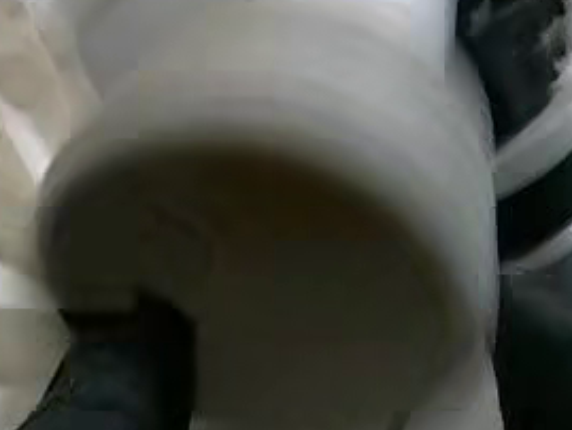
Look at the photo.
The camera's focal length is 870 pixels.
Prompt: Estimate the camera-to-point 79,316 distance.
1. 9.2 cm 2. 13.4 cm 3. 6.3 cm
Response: 1.

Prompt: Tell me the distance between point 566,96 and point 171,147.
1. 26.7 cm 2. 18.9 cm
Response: 2.

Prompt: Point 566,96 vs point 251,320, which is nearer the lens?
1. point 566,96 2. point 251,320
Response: 2.

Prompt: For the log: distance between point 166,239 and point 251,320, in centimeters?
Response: 1.3 cm

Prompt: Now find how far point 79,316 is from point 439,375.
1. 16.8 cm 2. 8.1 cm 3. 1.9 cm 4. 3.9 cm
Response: 4.

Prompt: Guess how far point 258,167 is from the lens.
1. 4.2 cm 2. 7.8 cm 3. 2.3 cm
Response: 2.

